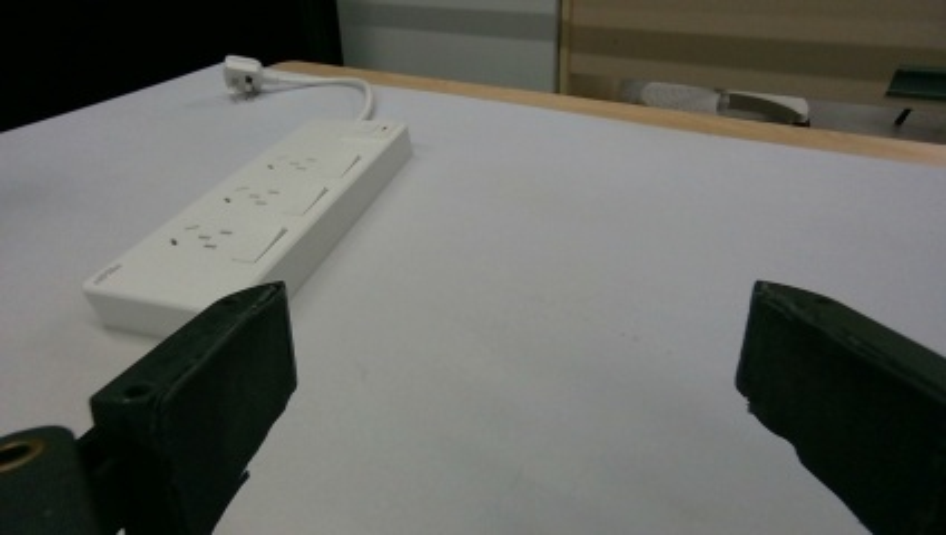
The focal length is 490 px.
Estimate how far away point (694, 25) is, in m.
1.270
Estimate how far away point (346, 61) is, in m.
1.776
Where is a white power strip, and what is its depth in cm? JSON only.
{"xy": [255, 237], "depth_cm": 25.1}
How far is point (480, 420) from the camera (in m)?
0.184
